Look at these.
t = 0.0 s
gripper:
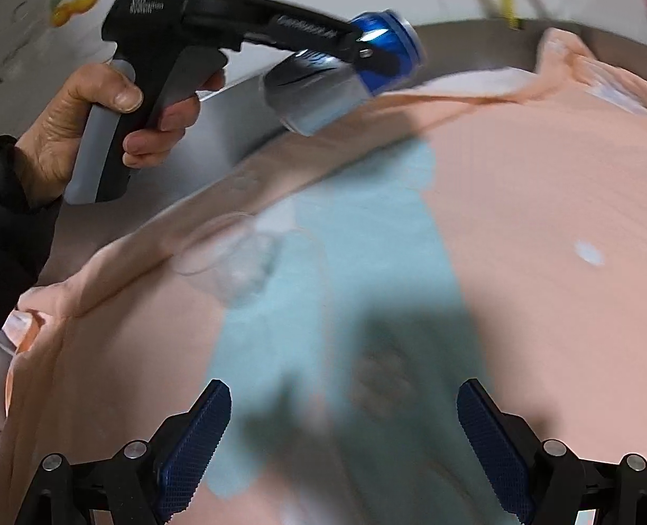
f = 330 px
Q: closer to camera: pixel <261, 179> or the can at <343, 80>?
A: the can at <343, 80>
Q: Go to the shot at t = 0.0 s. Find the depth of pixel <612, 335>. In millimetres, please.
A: around 128mm
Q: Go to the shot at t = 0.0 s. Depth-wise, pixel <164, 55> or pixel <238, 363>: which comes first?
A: pixel <164, 55>
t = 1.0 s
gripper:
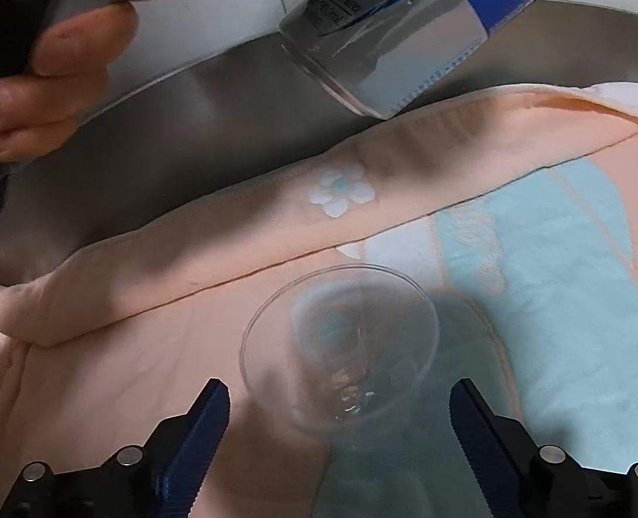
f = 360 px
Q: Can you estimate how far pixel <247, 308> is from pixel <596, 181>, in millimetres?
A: around 253mm
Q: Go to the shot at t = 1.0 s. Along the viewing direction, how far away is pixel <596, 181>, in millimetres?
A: around 199mm
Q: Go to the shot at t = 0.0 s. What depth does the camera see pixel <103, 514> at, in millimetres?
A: around 140mm
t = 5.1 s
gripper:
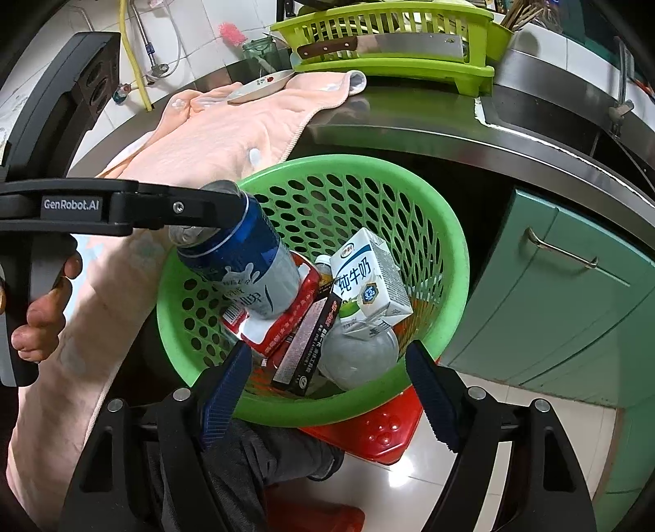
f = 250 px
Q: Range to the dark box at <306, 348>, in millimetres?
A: around 228mm
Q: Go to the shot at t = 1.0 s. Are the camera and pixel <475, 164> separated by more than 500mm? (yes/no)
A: no
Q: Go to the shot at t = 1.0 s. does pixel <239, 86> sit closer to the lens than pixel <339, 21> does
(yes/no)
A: no
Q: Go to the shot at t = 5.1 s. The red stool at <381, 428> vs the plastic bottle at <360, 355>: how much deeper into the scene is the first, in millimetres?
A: around 77mm
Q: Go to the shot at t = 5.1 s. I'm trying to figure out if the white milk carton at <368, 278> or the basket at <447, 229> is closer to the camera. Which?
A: the basket
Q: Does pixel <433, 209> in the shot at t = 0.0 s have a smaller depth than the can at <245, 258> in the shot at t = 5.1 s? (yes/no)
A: no
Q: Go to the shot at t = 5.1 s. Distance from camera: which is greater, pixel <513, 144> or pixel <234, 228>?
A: pixel <513, 144>
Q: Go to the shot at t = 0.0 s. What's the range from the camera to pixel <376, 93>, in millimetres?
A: around 208mm
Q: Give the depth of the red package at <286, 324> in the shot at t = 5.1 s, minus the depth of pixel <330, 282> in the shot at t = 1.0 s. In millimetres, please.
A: 44mm
